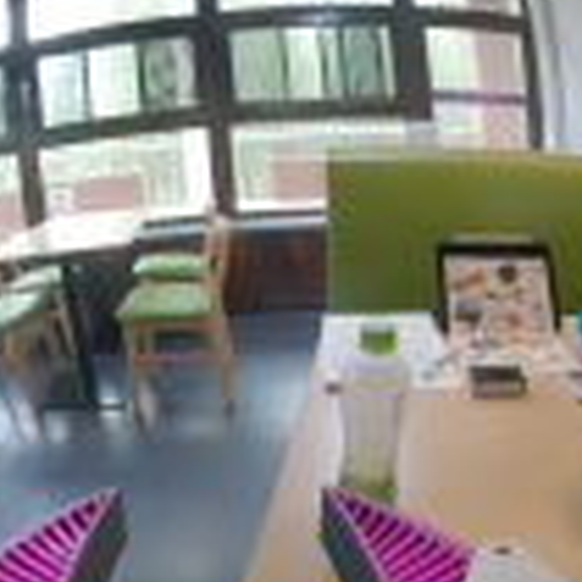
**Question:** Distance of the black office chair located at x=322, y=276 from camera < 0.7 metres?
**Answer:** no black office chair in view

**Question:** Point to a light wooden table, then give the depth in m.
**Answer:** x=518, y=523, 0.39 metres

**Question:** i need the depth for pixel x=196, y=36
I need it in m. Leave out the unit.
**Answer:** 2.94

